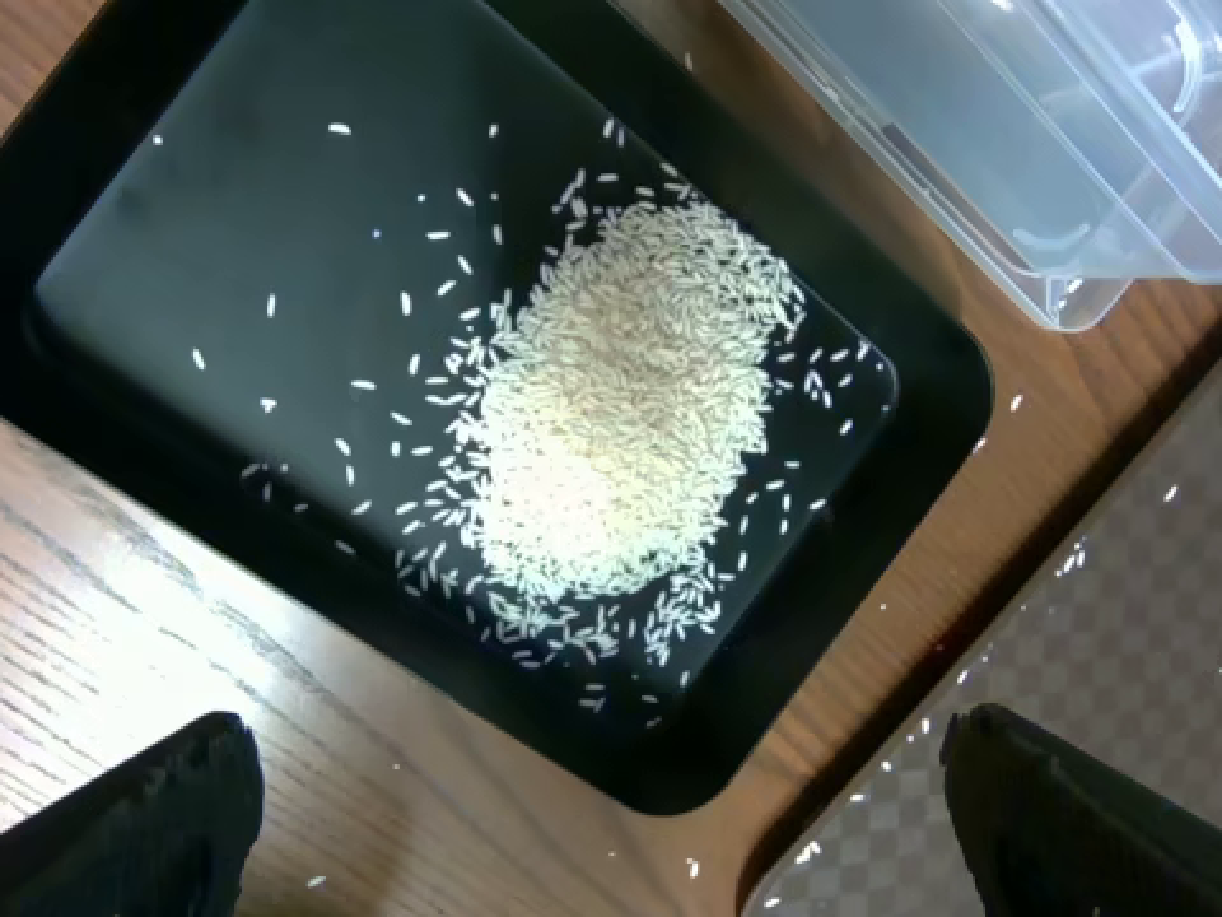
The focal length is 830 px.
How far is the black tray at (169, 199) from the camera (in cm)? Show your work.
True span ≈ 27.7 cm
Edge pixels: (67, 62), (881, 571)
Span in pixels = √((881 − 67)² + (571 − 62)²) = 960 px
Distance = focal length × true span / span in pixels = 830 × 27.7 / 960 = 23.9 cm
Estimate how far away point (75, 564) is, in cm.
25.5
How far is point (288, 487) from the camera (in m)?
0.263
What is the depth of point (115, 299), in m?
0.245
